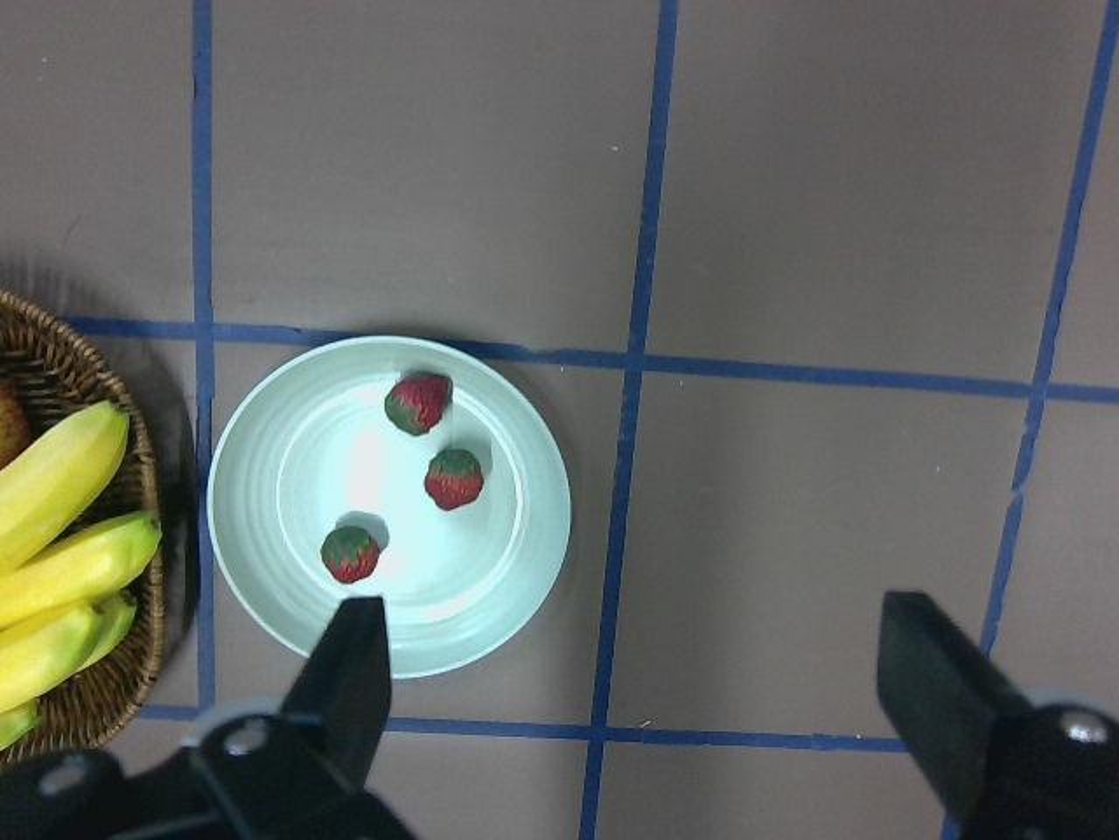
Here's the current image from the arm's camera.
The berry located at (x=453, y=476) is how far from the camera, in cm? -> 43.9 centimetres
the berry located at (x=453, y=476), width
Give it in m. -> 0.031 metres
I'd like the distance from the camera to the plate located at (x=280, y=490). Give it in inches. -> 18.1 inches
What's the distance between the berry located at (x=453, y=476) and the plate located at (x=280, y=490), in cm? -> 10.3 centimetres
